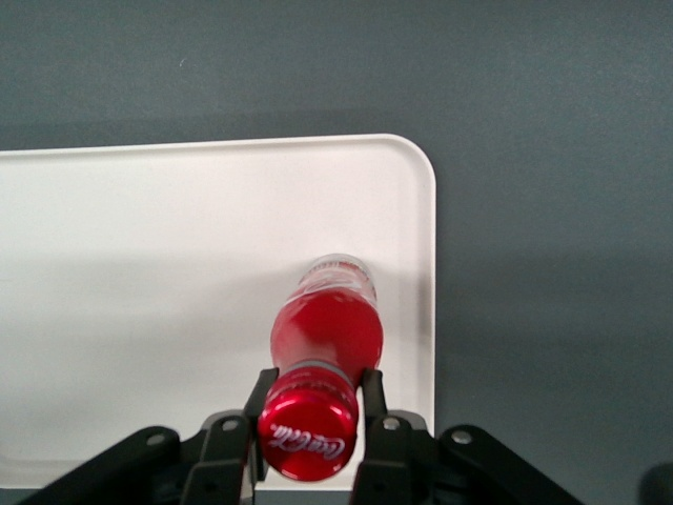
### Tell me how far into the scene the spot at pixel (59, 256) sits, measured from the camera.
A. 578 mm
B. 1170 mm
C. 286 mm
C

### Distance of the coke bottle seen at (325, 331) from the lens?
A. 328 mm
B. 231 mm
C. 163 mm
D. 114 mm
C

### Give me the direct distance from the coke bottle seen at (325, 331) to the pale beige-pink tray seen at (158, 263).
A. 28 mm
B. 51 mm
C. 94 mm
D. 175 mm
D

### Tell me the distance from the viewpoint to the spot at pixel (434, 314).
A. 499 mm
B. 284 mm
B

